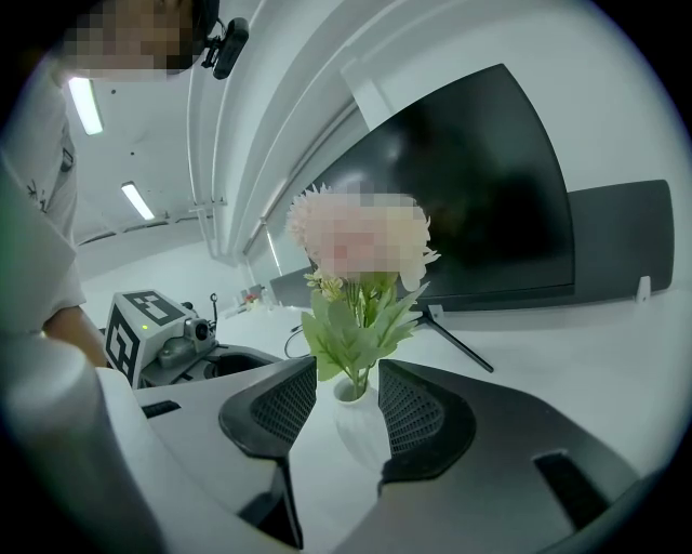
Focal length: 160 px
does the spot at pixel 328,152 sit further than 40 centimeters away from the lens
yep

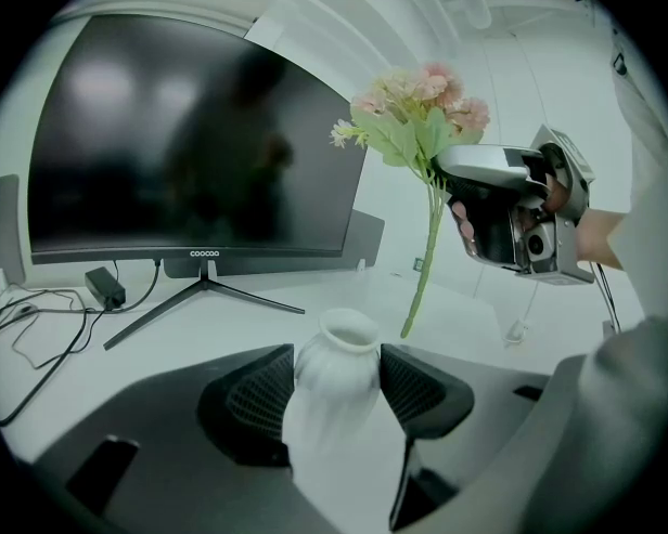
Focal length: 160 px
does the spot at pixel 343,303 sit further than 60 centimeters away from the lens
nope

